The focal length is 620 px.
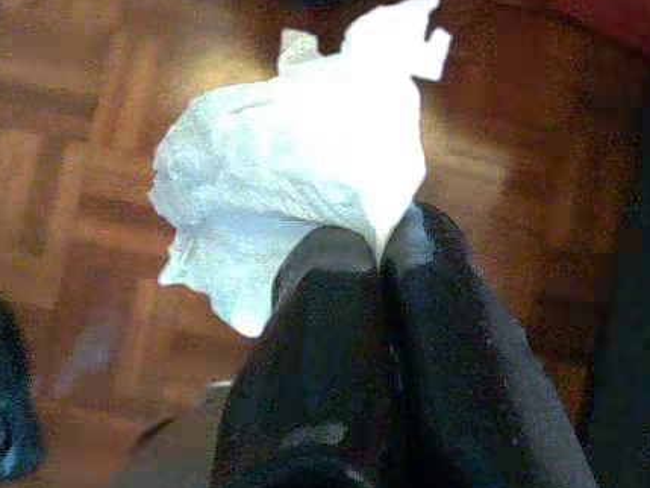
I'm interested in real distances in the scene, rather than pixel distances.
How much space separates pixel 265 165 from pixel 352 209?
0.055 feet

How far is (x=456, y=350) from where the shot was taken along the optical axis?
6.0 cm

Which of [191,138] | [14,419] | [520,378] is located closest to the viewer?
[520,378]

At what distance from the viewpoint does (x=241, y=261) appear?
11.3 cm

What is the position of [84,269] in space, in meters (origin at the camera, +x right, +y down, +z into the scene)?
(-0.259, 0.026, 0.666)

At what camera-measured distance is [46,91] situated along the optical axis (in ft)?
2.154

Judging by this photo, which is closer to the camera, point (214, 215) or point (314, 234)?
point (314, 234)

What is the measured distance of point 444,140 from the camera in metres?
0.656

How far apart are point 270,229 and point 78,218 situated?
0.618 m

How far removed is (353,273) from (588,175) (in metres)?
0.654

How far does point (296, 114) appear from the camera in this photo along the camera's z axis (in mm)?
92

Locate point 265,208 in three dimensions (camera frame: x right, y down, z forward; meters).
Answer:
(-0.010, -0.006, 0.098)

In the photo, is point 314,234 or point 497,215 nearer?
point 314,234

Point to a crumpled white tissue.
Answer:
(284, 176)

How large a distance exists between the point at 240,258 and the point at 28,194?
2.066 ft

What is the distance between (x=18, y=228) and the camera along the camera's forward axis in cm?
66.4

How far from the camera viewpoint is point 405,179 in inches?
3.43

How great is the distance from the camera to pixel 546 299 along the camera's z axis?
0.667 meters
